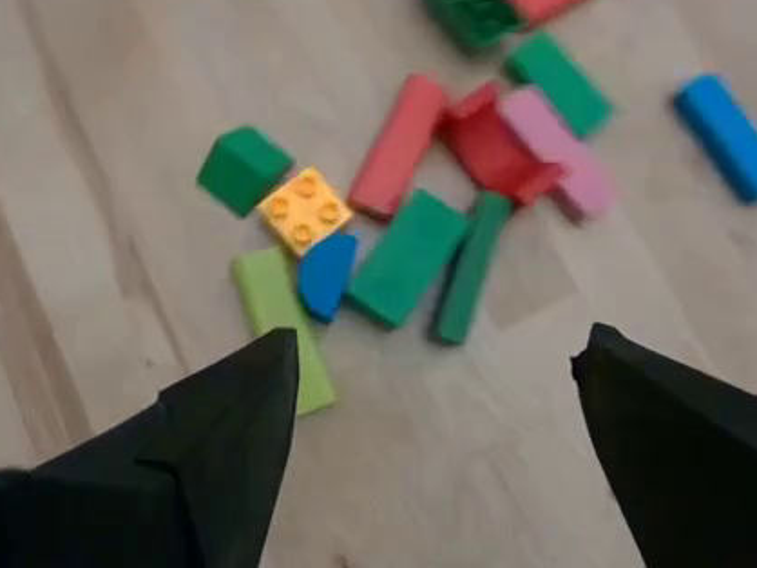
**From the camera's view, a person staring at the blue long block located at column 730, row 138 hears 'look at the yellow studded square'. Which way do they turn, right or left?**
Left

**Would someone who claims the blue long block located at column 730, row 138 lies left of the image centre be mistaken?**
Yes

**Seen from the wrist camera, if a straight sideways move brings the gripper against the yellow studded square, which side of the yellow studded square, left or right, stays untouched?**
Left

